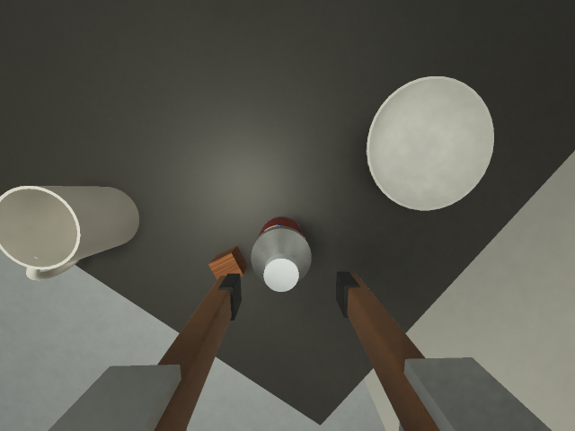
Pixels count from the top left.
Prompt: How far away does the mug at (x=53, y=229) sit from the point where this was shot? Say it as you would aloud.
Response: twenty-six centimetres

Prompt: What is the distance between the camera and the bowl at (x=430, y=143)? Say it as you would aloud.
Response: twenty-nine centimetres

Prompt: Give me the range from the camera to the bottle at (x=281, y=247). Say it as you would aloud.
Response: nineteen centimetres

Prompt: How far does the camera sit from the spot at (x=383, y=25)? Say it as you would aloud.
Response: twenty-seven centimetres

Prompt: How far away from the viewer does the spot at (x=313, y=145) sit? Say it as you would aloud.
Response: twenty-nine centimetres

